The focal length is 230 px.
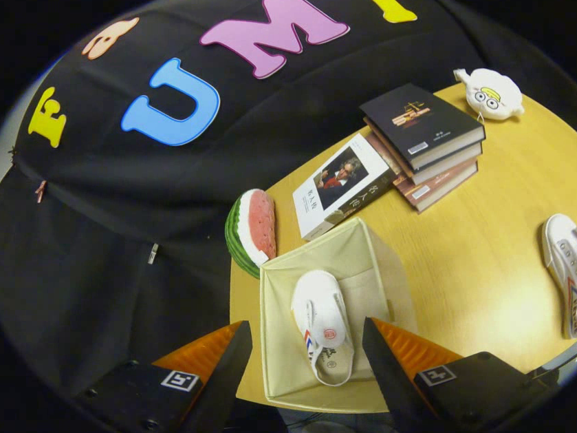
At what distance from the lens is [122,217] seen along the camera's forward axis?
87.6cm

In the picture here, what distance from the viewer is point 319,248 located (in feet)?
1.056

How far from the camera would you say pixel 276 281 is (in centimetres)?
37.4

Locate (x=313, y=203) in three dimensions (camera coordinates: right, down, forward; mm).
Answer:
(60, -37, 553)

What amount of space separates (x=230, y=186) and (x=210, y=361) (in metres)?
0.847

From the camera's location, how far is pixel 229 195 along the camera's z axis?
91.4 centimetres

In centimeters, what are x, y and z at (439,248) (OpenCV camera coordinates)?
(25.9, 5.9, 32.3)

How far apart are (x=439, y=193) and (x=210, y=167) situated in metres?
0.743

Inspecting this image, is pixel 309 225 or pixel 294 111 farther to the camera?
pixel 294 111

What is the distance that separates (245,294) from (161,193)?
1.924 ft

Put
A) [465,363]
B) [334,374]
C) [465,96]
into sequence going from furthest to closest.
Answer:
[465,96], [334,374], [465,363]

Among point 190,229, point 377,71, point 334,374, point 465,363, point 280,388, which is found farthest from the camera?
point 190,229

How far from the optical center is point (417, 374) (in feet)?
0.186

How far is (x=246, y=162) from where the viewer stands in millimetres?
803

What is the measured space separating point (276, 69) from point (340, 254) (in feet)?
2.044

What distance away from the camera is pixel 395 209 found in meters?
0.424

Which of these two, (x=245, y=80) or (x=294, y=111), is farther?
(x=294, y=111)

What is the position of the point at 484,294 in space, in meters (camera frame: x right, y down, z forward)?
(0.299, 0.129, 0.227)

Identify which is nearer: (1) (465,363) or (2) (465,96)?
(1) (465,363)

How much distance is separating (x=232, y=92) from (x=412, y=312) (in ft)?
2.554

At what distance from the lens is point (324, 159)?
69.7 cm

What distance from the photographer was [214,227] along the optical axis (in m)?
1.048

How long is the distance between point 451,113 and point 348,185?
0.931 ft
